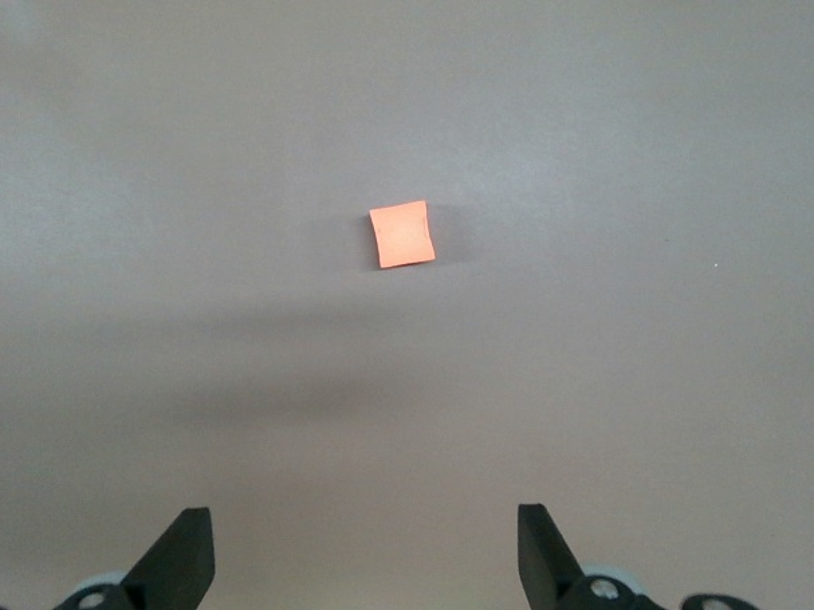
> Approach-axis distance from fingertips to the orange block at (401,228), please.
16.5 inches
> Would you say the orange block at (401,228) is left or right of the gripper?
right
